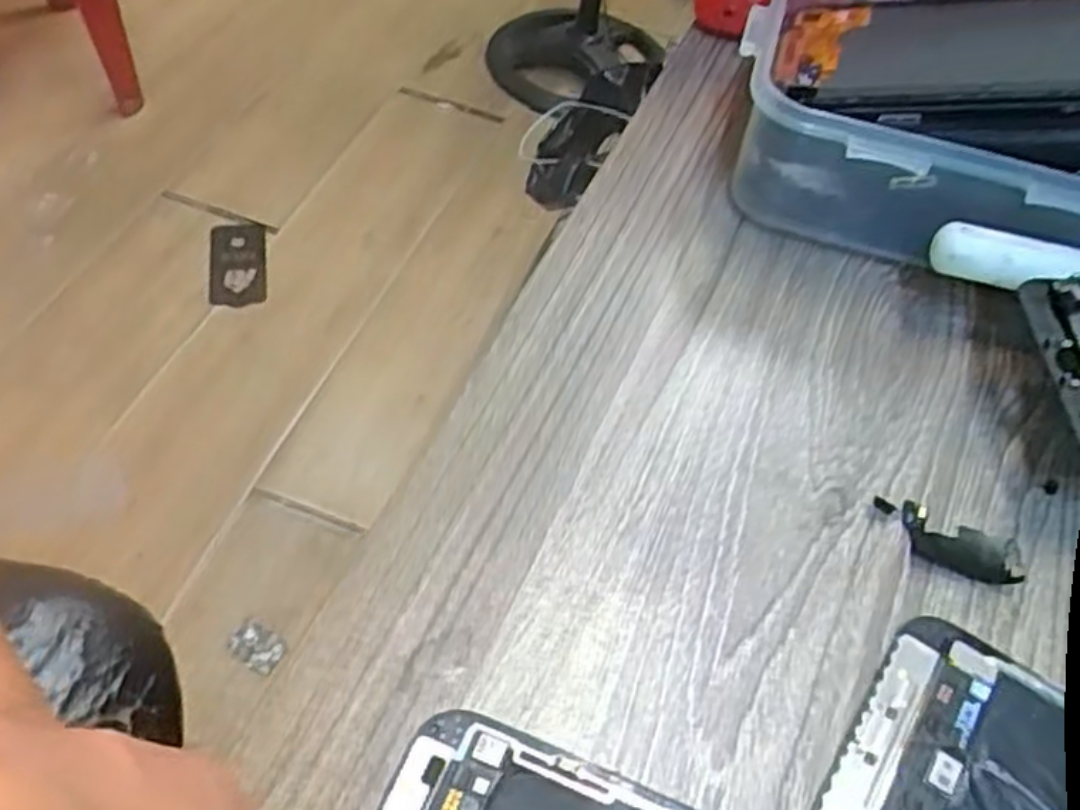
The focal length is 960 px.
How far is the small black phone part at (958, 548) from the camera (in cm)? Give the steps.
Edge pixels: (874, 508), (1022, 565)
Real size ≈ 4.1 cm
Apparent size = √((1022 − 874)² + (565 − 508)²) = 159 px
Distance from the camera = focal length × real size ÷ apparent size = 960 × 4.1 ÷ 159 = 24.8 cm
